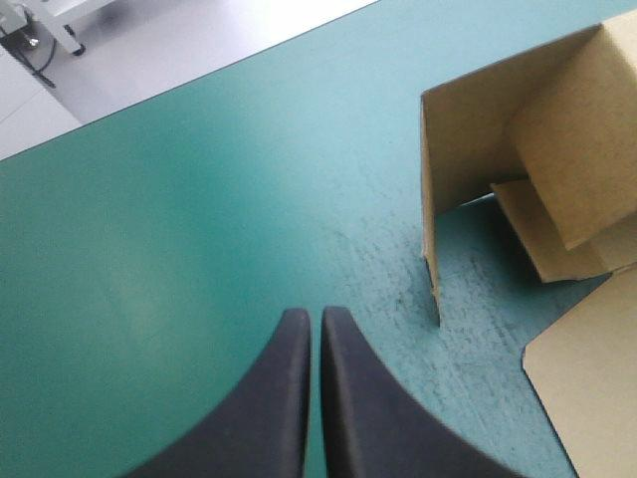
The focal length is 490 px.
Prompt: Find the distance between pixel (550, 462) and the camera. Answer in cm. Answer in a sentence.
Response: Pixel (550, 462) sits about 35.4 centimeters away.

Prompt: For this image, determine the depth of pixel (632, 359). Answer in cm. Tell me briefly.
Response: Estimated at 37.3 centimeters.

Prompt: Tell me the distance between the camera and pixel (337, 222). Answer in cm. Tell me briefly.
Response: Around 46.5 centimeters.

Prompt: What's the camera depth reading for pixel (318, 45), in cm? Tell me briefly.
Response: Maybe 56.5 centimeters.

Prompt: Tell me the distance between the camera and pixel (313, 307). Answer in cm. Answer in a sentence.
Response: It's roughly 43.5 centimeters from the lens.

Prompt: When you look at this photo, can you tell me which of the two, pixel (451, 126) or pixel (508, 34), is positioned farther away from the camera that took it? Tell me briefly.
Response: Farther: pixel (508, 34)

Prompt: How distant is pixel (337, 222) from pixel (451, 126), in cm? Tell me briefly.
Response: approx 17.0 centimeters

